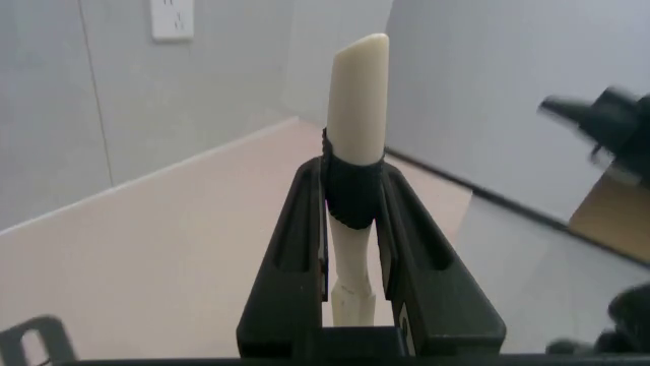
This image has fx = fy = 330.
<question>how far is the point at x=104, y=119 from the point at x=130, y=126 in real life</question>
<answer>Around 0.047 m</answer>
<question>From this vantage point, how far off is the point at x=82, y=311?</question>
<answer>Around 0.430 m</answer>
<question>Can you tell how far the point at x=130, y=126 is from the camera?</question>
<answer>Around 0.561 m</answer>
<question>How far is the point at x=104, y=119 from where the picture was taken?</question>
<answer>Around 0.517 m</answer>
